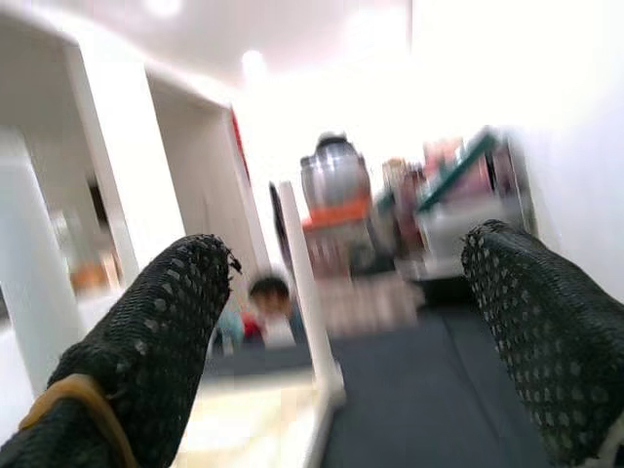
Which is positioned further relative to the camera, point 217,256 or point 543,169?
point 543,169

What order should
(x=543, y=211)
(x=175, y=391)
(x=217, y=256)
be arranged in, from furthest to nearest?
(x=543, y=211) > (x=217, y=256) > (x=175, y=391)

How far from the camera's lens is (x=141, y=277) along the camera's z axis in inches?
2.92

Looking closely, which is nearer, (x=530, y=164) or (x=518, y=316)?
(x=518, y=316)

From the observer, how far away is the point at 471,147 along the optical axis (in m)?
1.00

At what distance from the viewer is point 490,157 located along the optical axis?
3.539 feet

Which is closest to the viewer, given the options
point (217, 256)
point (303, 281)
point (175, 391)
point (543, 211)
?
point (175, 391)

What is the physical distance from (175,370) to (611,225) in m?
0.71

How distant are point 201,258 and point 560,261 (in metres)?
0.07

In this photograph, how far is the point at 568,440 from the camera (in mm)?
62

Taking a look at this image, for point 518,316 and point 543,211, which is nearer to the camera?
point 518,316

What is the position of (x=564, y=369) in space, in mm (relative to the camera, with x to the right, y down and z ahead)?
(40, 22, 62)

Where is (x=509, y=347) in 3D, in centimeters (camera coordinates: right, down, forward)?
(4.0, 2.4, 7.9)

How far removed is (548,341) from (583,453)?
0.055 feet

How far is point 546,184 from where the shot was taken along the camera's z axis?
0.84 meters

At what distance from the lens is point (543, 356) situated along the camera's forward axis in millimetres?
67

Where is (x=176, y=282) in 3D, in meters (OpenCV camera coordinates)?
(-0.025, 0.010, 0.073)

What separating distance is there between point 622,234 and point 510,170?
474 millimetres

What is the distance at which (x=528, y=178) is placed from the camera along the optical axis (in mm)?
935

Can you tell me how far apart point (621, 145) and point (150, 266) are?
665 millimetres

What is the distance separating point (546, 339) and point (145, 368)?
0.07 metres

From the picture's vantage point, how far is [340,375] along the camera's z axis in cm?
67.9

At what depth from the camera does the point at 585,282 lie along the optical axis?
0.216 ft
